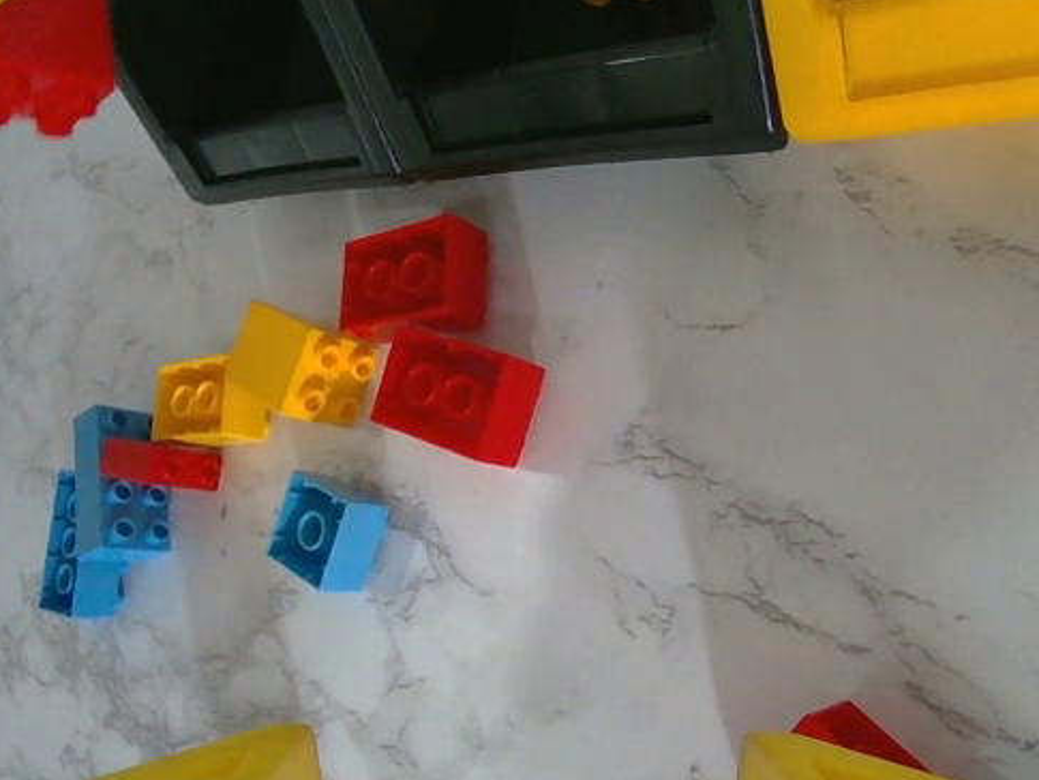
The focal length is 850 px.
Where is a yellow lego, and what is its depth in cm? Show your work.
Location: (307, 373)
Edges: (283, 414), (316, 328)
Apparent size = sqrt((316 - 283)**2 + (414 - 328)**2) = 92 px
True size ~ 3.1 cm
Distance = focal length * true size / apparent size = 850 * 3.1 / 92 = 28.6 cm
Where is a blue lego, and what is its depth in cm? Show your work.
Location: (333, 526)
Edges: (312, 583), (344, 487)
Apparent size = sqrt((344 - 312)**2 + (583 - 487)**2) = 101 px
True size ~ 3.3 cm
Distance = focal length * true size / apparent size = 850 * 3.3 / 101 = 27.8 cm
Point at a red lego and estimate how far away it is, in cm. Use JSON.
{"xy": [423, 273], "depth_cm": 27.3}
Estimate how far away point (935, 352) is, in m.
0.196
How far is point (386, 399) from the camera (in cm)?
26.7
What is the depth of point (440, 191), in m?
0.298
